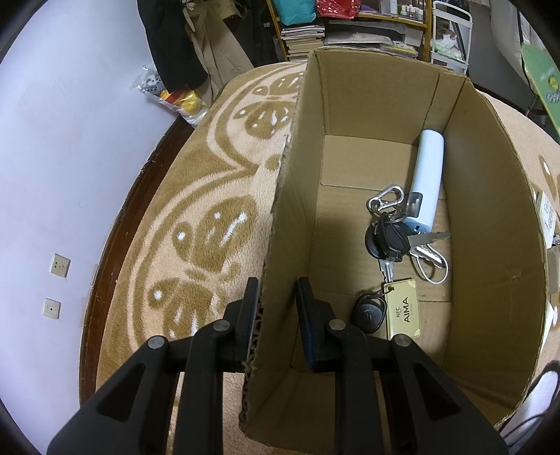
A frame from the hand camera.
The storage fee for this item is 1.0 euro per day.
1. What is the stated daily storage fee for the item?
1.0 euro per day
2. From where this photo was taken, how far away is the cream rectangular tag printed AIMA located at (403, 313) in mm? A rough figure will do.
142 mm.
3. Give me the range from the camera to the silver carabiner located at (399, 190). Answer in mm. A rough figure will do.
177 mm.
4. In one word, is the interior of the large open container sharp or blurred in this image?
Sharp
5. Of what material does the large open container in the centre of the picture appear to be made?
Brown corrugated cardboard
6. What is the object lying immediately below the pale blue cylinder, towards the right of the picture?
It is a bunch of keys with black fobs and metal rings.
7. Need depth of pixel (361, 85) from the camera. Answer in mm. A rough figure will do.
151 mm.
